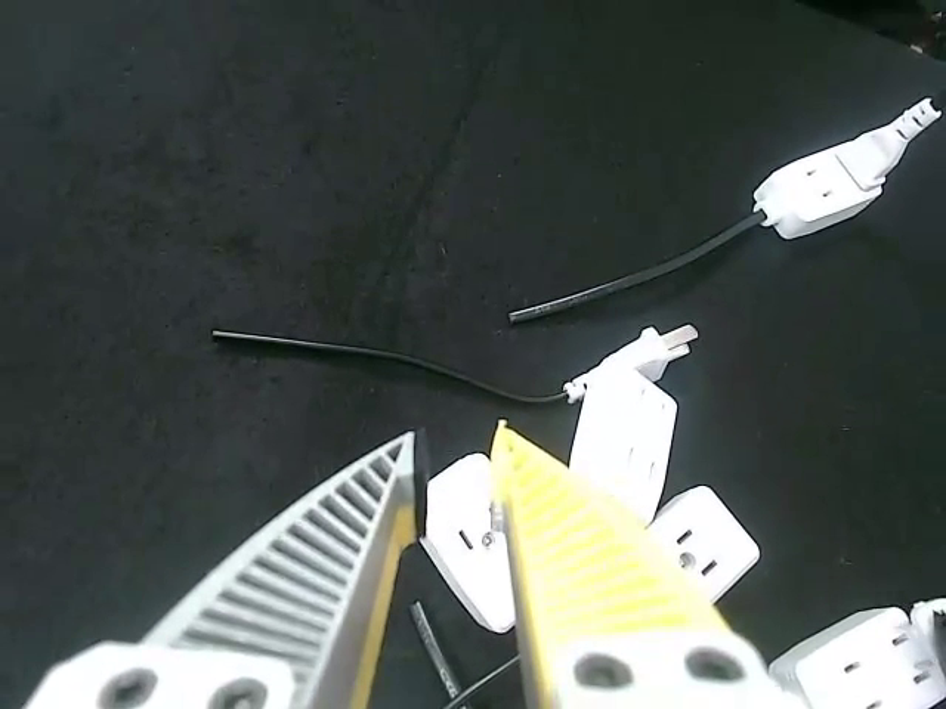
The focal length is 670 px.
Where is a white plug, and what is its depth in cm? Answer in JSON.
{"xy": [819, 191], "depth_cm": 29.1}
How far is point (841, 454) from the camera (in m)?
0.260
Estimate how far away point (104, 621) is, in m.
0.192
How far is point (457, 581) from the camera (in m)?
0.196
